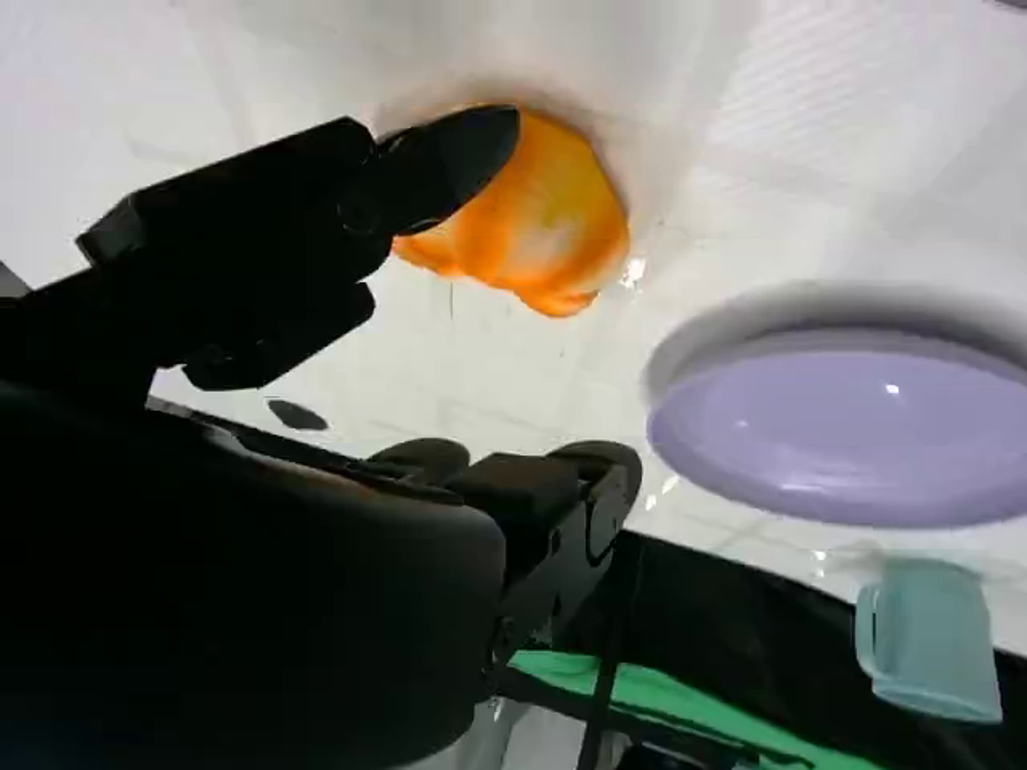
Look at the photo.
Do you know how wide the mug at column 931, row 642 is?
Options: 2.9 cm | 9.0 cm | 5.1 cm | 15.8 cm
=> 9.0 cm
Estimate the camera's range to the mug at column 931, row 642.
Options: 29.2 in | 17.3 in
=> 17.3 in
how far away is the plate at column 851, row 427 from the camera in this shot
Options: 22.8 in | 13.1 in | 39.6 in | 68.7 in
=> 13.1 in
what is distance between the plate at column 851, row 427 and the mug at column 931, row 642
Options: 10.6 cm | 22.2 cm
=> 22.2 cm
